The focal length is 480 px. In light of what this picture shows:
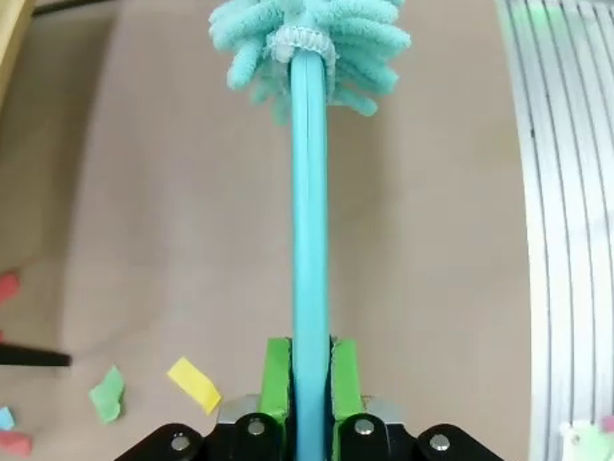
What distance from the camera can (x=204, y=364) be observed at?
14.94 inches

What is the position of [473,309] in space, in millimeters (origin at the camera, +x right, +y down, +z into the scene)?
(135, 64, 374)

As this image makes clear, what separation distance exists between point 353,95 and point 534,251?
17.52 inches

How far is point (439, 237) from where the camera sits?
39.1 cm

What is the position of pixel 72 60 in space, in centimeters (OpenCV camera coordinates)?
(-25.8, -18.7, 46.9)

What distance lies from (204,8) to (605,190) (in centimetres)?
52.3

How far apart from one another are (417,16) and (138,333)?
399mm

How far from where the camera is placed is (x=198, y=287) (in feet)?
1.299

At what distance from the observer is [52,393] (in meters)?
0.381

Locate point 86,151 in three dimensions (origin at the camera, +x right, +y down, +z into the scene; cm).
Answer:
(-21.6, -7.7, 43.8)

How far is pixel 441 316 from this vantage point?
1.230 ft

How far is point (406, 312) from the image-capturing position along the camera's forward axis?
378 millimetres

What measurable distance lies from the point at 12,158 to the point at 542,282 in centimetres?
60.4

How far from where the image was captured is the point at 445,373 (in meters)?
0.364

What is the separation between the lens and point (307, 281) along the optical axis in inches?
4.95

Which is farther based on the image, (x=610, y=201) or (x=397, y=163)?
(x=610, y=201)

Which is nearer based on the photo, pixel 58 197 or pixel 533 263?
pixel 58 197

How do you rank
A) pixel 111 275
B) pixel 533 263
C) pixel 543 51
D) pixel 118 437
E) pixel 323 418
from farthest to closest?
pixel 543 51, pixel 533 263, pixel 111 275, pixel 118 437, pixel 323 418

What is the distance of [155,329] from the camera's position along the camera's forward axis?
39.0cm

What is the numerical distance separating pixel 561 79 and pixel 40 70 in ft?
2.155

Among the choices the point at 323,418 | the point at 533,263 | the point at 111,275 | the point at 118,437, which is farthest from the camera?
the point at 533,263

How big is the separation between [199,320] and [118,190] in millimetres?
144
